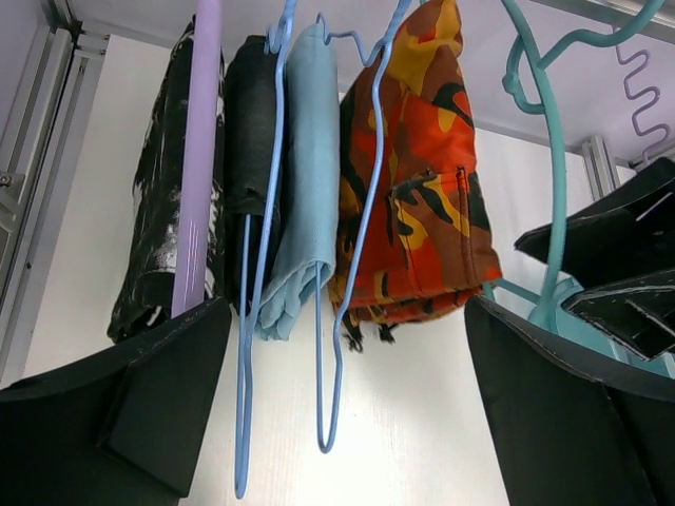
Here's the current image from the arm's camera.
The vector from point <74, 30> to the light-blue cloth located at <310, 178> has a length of 52.6 centimetres.
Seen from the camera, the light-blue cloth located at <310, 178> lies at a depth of 34.8 centimetres.
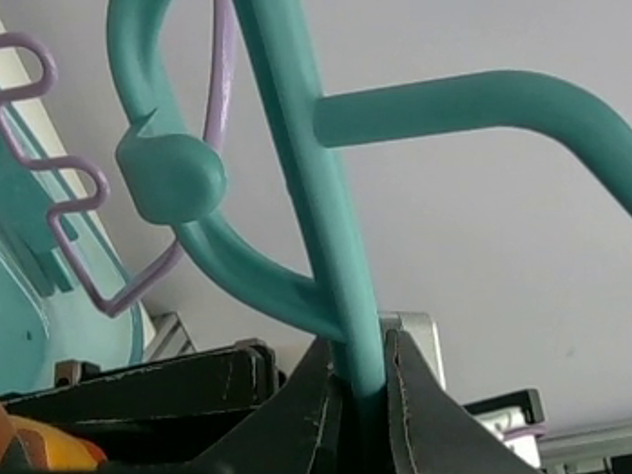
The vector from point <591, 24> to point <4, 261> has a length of 59.0 centimetres.
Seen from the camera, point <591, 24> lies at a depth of 66.6 centimetres.
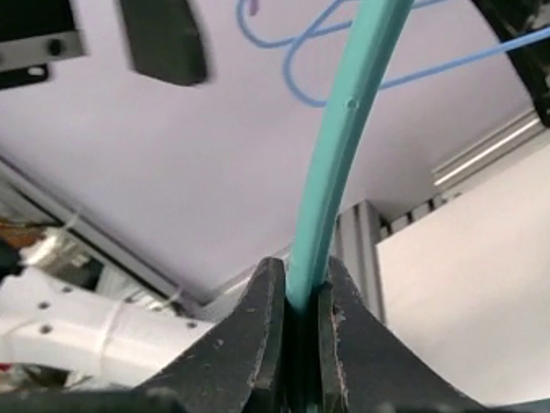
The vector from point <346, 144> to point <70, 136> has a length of 69.6 centimetres.
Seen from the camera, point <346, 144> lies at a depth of 10.1 centimetres.
